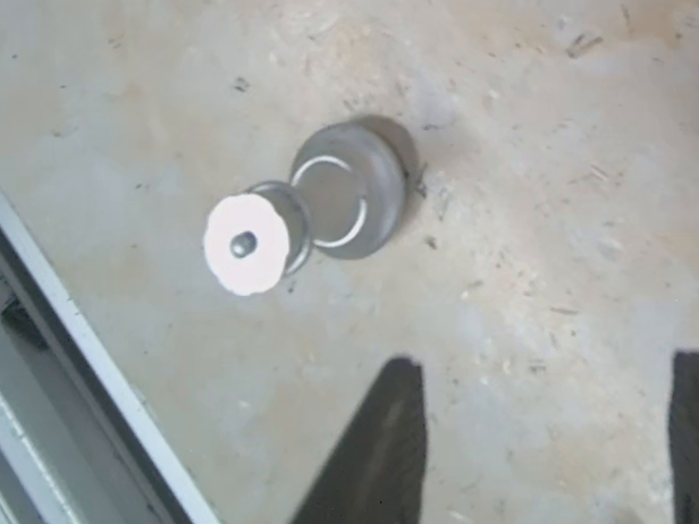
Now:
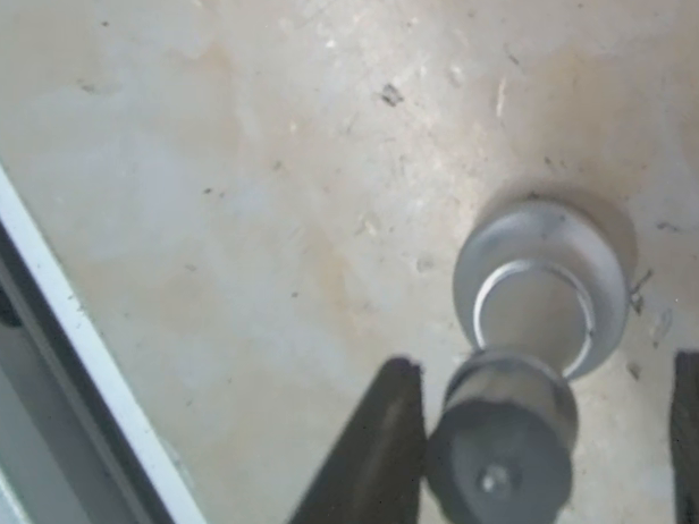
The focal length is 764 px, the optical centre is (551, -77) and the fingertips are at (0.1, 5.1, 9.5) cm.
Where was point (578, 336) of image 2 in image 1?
[357, 205]
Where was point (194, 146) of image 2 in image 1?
[126, 156]
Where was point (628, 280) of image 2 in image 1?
[406, 170]
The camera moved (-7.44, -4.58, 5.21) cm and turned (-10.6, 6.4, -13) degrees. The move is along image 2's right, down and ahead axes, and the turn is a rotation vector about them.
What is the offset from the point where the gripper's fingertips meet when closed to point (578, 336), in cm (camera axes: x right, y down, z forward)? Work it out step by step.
Same point in image 1: (357, 205)
Lens distortion: small
Corrected for the turn = (357, 205) rotated by (10.6, -6.4, 13) degrees = (231, 3)
Disparity in x = 231 − 578 = -347 px
Pixels from centre = 231 − 551 = -320 px
Depth = (focal length × move right − pixels from centre × move ahead) ÷ disparity = (764 × (-7.44) − (-320) × 5.21) ÷ (-347) = (-5684.16 − (-1667.2)) ÷ (-347) = -4016.96 ÷ (-347) = 11.6 cm
Right of the camera ≈ 0.4 cm
Down from the camera ≈ 5.8 cm
Offset = (right, down, depth) − fingertips = (0.4, 5.8, 11.6) − (0.1, 5.1, 9.5) = (0.3, 0.7, 2.1) cm
If I closed now, would that point be between the fingertips? no
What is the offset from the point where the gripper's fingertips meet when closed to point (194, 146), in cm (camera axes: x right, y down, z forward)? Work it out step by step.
Same point in image 1: (126, 156)
Lens distortion: small
Corrected for the turn = (126, 156) rotated by (10.6, -6.4, 13) degrees = (-8, -94)
Disparity in y = -94 − 146 = -240 px
Pixels from centre = -94 − (-77) = -17 px
Depth = (focal length × move down − pixels from centre × move ahead) ÷ disparity = (764 × (-4.58) − (-17) × 5.21) ÷ (-240) = (-3499.12 − (-88.57)) ÷ (-240) = -3410.55 ÷ (-240) = 14.2 cm
Right of the camera ≈ -6.6 cm
Down from the camera ≈ 3.9 cm
Offset = (right, down, depth) − fingertips = (-6.6, 3.9, 14.2) − (0.1, 5.1, 9.5) = (-6.7, -1.2, 4.7) cm
If I closed now, would that point be between the fingertips? no
